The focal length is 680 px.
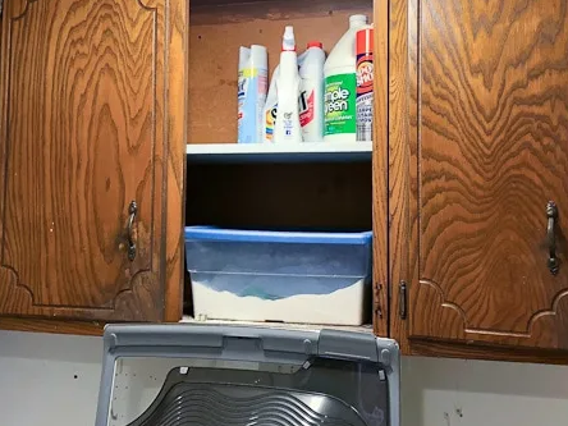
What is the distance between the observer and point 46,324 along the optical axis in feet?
4.56

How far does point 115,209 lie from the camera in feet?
4.41

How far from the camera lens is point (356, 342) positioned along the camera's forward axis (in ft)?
3.83

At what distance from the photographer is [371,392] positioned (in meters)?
1.18

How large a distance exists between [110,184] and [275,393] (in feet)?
1.69

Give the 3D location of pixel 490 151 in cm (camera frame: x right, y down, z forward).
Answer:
(36, -11, 117)

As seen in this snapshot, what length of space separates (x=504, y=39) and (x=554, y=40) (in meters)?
0.08

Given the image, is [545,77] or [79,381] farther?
[79,381]

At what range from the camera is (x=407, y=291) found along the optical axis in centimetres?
122

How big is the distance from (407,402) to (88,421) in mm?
804

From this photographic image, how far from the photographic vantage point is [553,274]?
1.14 meters

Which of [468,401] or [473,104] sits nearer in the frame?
[473,104]

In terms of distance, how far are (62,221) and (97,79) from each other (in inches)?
11.7

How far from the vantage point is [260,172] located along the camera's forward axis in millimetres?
1644

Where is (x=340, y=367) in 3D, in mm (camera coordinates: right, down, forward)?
(98, 266, 1192)

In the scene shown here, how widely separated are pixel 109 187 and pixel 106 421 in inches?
17.6

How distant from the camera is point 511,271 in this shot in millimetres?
1162

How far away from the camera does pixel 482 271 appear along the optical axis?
1178 mm

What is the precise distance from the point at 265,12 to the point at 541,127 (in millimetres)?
746

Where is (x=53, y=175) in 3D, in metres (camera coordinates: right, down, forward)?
(-0.47, -0.08, 1.38)

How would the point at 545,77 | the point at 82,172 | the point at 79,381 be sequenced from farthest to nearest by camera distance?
the point at 79,381 > the point at 82,172 > the point at 545,77

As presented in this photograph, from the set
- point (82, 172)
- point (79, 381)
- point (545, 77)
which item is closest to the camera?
point (545, 77)
